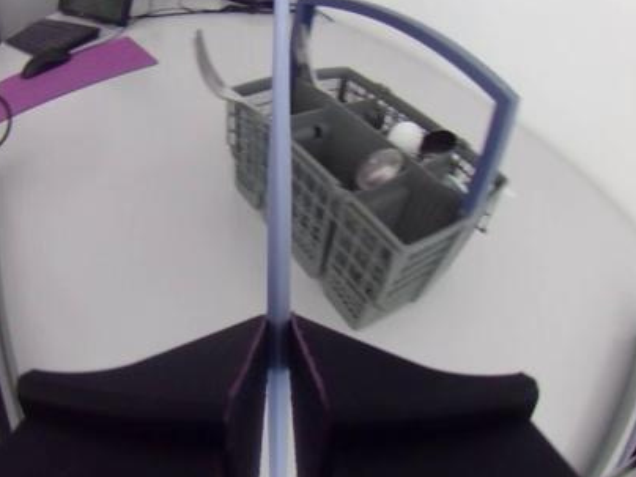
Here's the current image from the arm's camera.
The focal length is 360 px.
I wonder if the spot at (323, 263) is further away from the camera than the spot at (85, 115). No
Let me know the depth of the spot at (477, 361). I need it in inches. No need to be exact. 11 inches
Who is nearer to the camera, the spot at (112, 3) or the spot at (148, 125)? The spot at (148, 125)
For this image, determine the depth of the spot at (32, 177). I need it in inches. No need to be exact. 14 inches
